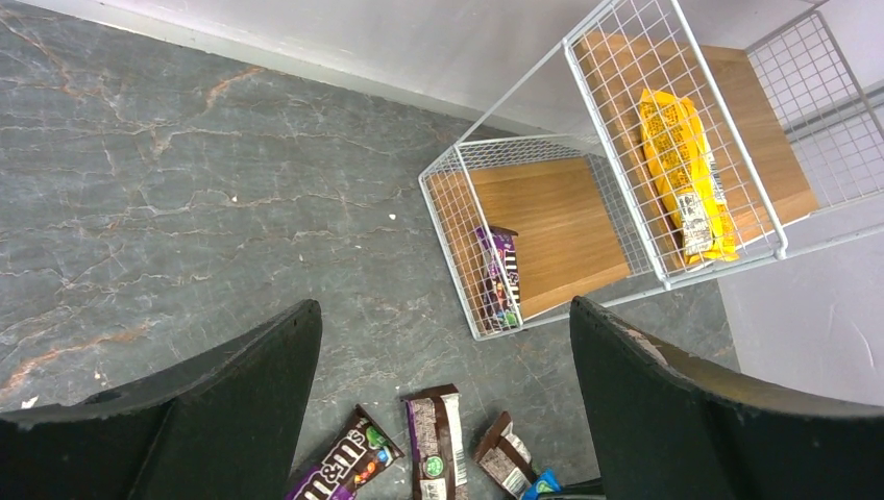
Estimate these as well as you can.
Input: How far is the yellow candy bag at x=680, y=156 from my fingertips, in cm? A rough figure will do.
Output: 24 cm
